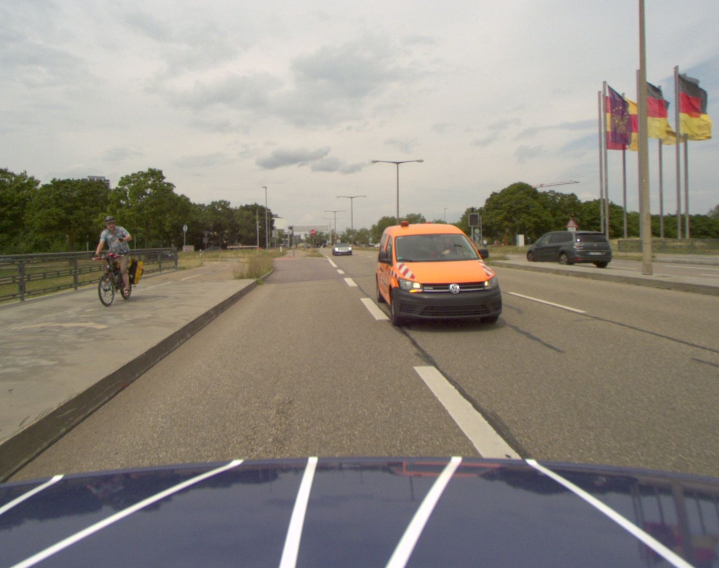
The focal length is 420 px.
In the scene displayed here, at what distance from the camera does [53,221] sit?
4340 centimetres

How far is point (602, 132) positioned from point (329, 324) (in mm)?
58053

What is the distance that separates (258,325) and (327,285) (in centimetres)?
936

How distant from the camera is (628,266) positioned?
17.4 metres

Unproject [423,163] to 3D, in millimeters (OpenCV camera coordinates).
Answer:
(6765, -13273, 46808)

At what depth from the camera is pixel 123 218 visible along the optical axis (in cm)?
4118

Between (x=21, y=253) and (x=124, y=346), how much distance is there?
87.8 metres

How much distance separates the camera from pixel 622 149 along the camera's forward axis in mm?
54545

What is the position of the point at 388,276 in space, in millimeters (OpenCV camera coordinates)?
(528, -166, 8789)

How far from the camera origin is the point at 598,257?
17.7 meters

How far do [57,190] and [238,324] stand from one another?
168 ft

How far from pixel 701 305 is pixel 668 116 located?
184ft

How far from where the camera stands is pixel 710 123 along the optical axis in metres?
50.1

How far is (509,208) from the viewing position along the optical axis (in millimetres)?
76788

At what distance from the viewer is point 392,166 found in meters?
46.5

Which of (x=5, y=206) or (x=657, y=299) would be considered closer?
(x=657, y=299)

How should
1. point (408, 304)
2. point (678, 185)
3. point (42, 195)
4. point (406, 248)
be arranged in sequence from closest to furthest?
point (408, 304) < point (406, 248) < point (42, 195) < point (678, 185)

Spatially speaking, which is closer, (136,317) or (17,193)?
(136,317)

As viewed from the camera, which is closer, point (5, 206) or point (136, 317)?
point (136, 317)

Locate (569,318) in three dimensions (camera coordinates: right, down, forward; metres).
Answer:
(4.21, 0.67, 9.34)

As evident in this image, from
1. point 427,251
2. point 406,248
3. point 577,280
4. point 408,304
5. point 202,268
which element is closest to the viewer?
point 408,304

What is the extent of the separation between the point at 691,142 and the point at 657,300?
5214cm

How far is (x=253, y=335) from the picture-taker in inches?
297
